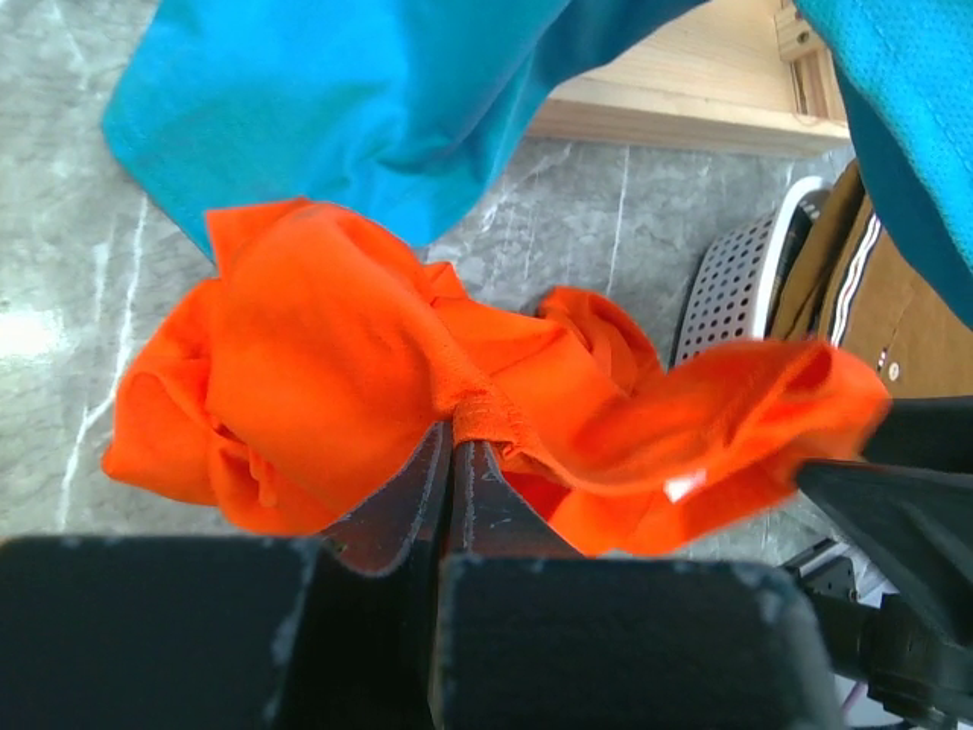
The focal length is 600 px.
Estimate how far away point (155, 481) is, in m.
0.245
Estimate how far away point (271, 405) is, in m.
0.179
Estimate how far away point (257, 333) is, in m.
0.179
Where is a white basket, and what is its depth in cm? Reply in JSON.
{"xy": [727, 307], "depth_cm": 42.0}
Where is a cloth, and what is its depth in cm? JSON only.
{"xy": [295, 379], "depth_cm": 17.6}
